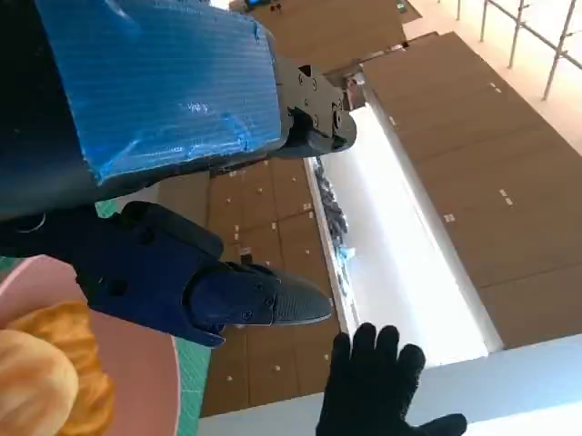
point (x=425, y=74) camera depth ... 2.95 metres.
deeper of point (x=470, y=222) and point (x=391, y=173) ... Point (x=391, y=173).
point (x=470, y=222) → point (x=231, y=172) length ... 1.83 metres.
range to point (x=245, y=182) ... 2.82 metres.
measured depth of point (x=394, y=97) ... 2.89 metres.
est. distance point (x=391, y=173) to point (x=245, y=182) ... 1.13 metres.
point (x=231, y=172) depth ... 2.95 metres.
